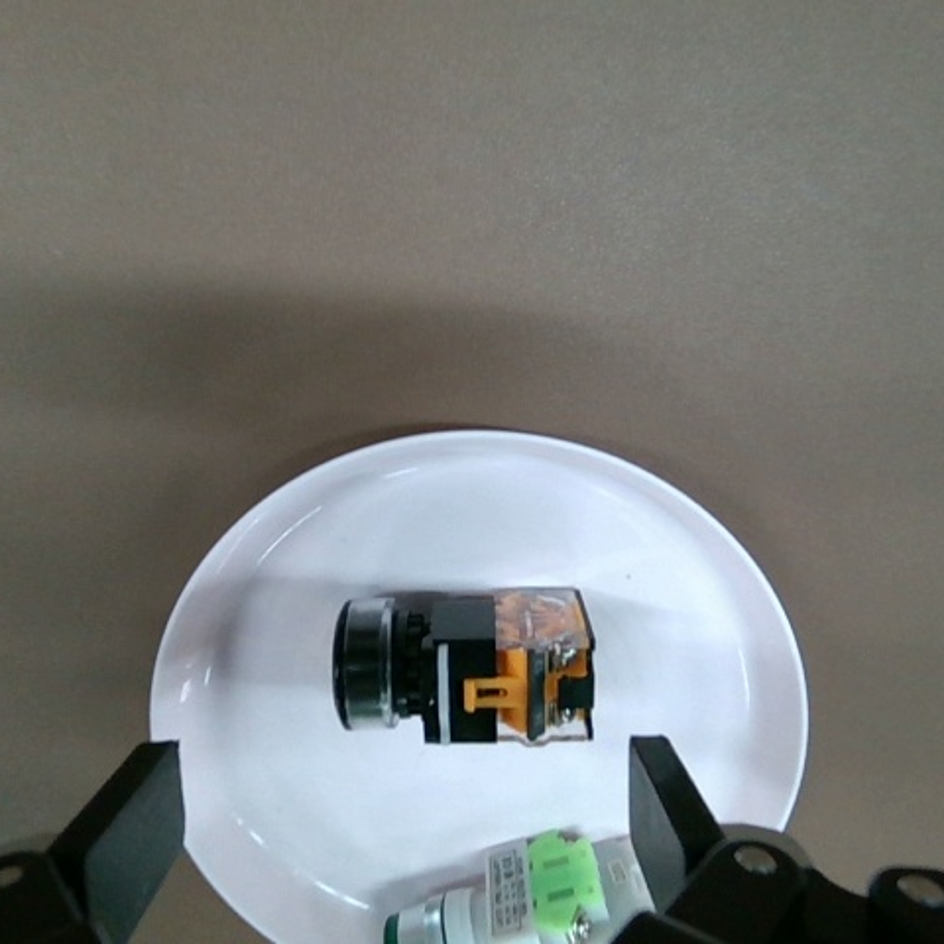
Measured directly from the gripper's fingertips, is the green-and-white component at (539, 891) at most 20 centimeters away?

Yes

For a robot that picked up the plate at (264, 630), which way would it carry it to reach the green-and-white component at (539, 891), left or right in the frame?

Right

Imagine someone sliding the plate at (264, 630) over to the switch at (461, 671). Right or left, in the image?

Right

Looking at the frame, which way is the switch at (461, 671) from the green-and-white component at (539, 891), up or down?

Up

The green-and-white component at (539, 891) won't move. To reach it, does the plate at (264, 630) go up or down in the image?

Down

